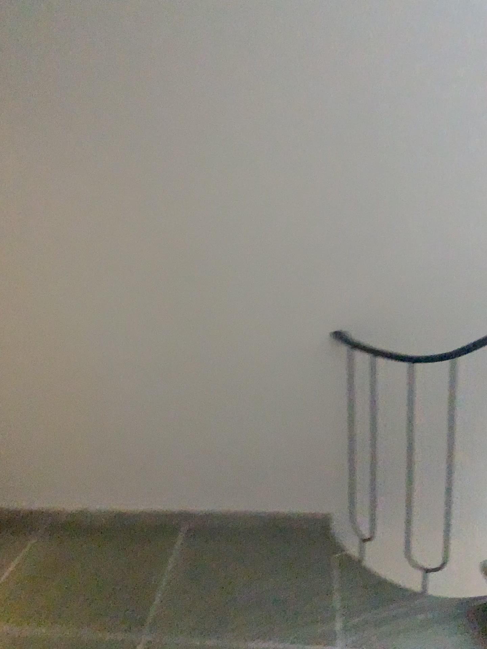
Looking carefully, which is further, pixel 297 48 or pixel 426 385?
pixel 426 385

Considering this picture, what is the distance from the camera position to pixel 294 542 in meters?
2.35

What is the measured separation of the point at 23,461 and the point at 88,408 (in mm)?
453

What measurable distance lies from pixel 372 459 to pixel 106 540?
1.24 metres

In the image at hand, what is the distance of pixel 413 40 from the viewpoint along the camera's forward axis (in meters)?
2.02

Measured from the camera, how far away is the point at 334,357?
2.31 m

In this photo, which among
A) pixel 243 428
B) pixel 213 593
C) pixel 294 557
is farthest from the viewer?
pixel 243 428

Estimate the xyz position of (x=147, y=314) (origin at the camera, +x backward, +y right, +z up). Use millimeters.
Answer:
(-2379, -420, 13)

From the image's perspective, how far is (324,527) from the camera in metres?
2.46

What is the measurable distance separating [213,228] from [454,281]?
3.31ft

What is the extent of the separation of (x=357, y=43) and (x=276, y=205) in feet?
2.21

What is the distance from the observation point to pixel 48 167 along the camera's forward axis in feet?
7.52

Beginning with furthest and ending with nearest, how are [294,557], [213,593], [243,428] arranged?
[243,428], [294,557], [213,593]

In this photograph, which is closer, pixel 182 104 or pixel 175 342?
pixel 182 104

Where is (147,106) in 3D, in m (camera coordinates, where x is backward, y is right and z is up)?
(-2.19, -0.39, 0.85)

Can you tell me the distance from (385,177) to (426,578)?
180 centimetres

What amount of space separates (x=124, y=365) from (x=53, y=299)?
0.43 meters

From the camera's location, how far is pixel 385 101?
2074mm

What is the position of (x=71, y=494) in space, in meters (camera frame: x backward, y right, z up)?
(-2.62, -0.83, -0.86)

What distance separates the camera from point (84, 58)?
2.18 m

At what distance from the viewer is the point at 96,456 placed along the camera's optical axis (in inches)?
101

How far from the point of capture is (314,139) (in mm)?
2139

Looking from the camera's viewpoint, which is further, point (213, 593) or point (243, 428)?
point (243, 428)
